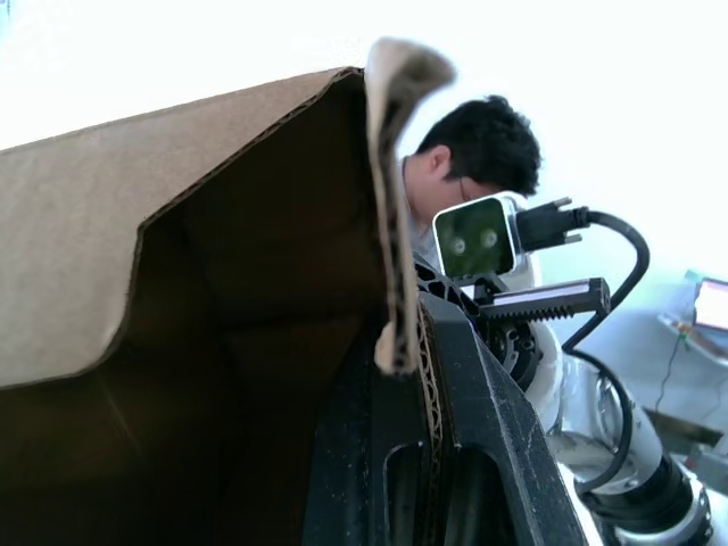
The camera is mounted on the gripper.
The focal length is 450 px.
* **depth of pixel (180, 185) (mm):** 57
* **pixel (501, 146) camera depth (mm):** 839
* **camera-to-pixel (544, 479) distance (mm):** 60
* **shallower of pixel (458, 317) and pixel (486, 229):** pixel (458, 317)
